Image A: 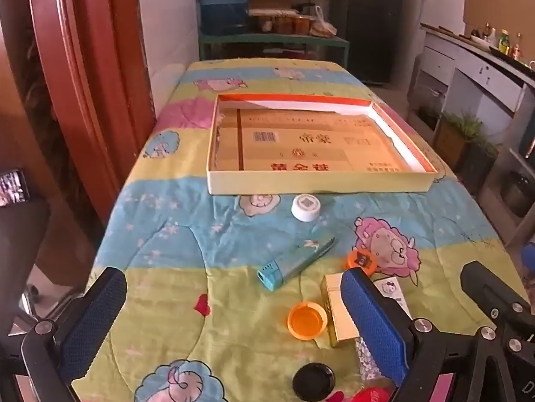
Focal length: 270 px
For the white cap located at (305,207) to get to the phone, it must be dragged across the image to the left.
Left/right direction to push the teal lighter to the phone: left.
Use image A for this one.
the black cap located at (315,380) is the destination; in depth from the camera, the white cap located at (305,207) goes closer
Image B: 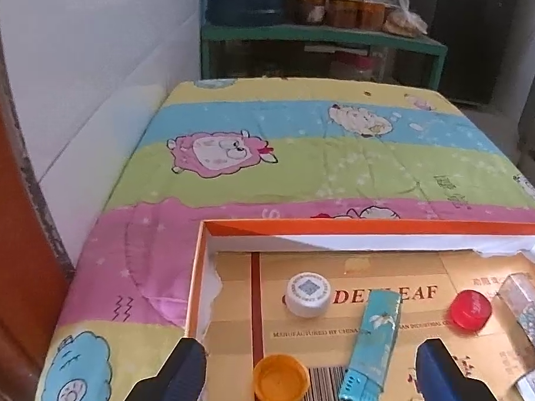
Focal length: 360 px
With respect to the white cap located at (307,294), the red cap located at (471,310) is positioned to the right in the frame.
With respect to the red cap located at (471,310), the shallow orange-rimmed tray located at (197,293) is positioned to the left in the frame.
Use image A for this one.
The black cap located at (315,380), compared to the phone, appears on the right side in the image.
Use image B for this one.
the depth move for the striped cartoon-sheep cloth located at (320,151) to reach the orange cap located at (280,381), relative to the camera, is closer
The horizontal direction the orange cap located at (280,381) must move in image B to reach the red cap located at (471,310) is right.
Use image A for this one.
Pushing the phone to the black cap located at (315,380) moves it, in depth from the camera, closer
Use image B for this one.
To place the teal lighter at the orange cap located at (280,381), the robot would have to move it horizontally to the left in the image.
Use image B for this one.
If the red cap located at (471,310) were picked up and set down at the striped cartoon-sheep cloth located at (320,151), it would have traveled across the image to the left.
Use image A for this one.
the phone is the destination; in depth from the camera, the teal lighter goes farther
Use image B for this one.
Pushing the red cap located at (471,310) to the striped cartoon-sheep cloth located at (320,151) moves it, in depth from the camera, farther
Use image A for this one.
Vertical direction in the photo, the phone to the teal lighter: down.
